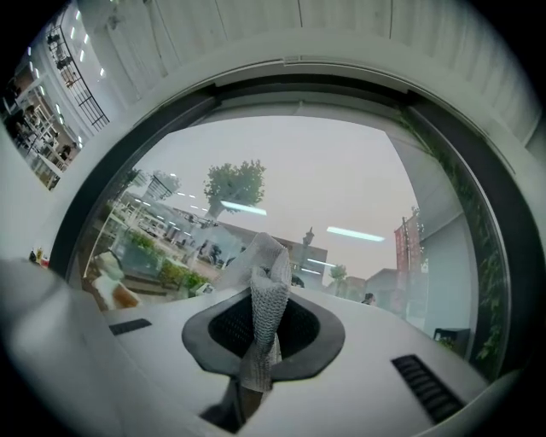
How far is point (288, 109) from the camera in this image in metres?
0.828

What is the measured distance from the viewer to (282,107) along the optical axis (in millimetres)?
850

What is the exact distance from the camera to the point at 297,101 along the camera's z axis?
2.737 feet
